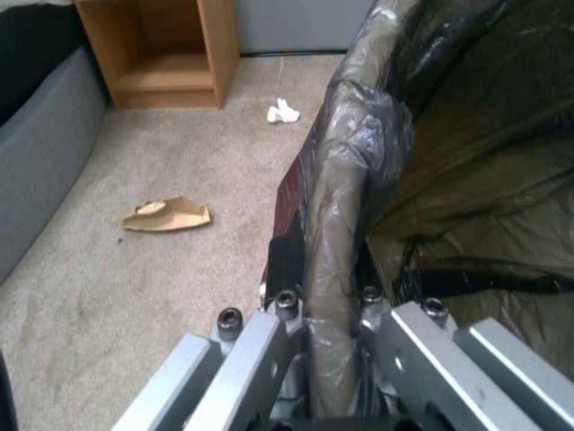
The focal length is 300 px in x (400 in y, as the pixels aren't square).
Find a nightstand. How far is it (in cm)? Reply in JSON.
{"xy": [161, 54], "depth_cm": 106.9}
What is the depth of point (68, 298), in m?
0.610
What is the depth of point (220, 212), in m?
0.714
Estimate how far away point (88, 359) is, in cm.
53.8
